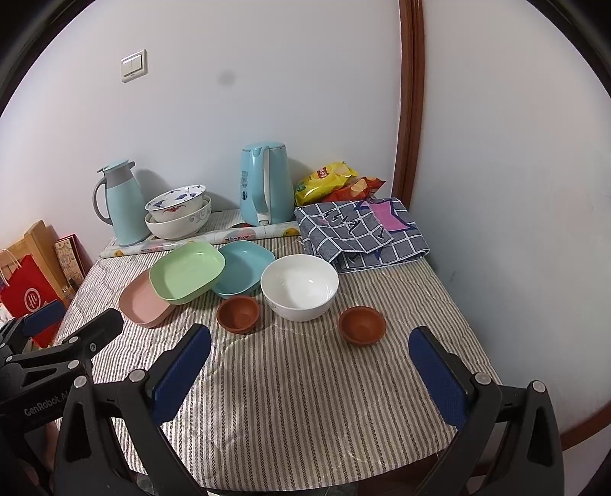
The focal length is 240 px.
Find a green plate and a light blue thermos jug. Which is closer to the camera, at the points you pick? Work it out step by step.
Green plate: pixel (181, 276), depth ≈ 40.7 cm
Light blue thermos jug: pixel (266, 185), depth ≈ 51.0 cm
Comparison: 40.7 < 51.0
Closer to the camera: green plate
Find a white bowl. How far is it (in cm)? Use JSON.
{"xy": [298, 285], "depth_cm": 41.0}
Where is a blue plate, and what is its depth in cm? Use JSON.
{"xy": [247, 259], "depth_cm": 48.7}
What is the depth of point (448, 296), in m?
0.416
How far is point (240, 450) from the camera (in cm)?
21.1
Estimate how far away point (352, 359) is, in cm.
32.2
